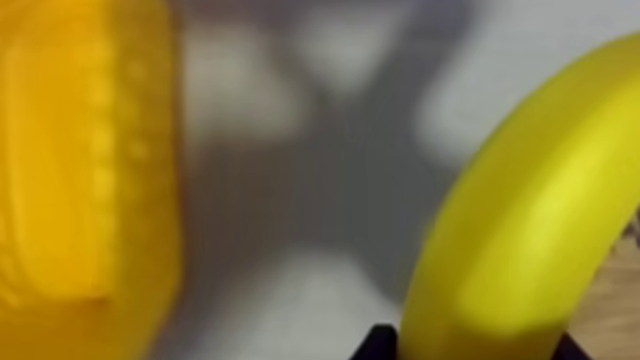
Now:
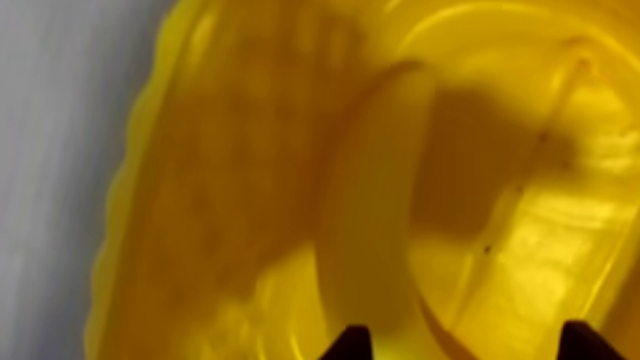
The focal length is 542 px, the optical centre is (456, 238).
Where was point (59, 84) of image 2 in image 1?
out of view
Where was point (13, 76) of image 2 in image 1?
out of view
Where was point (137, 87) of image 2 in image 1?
out of view
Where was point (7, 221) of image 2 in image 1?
out of view
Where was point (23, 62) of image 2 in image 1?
out of view
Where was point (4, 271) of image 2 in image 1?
out of view
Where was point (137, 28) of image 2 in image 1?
out of view
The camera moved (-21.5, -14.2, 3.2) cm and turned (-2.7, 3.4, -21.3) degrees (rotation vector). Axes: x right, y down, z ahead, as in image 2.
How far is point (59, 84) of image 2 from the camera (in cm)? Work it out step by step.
Same point in image 1: out of view, so can't triangulate
Estimated depth ≈ 19.4 cm
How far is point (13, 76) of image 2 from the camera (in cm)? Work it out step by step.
Same point in image 1: out of view, so can't triangulate
Estimated depth ≈ 19.1 cm
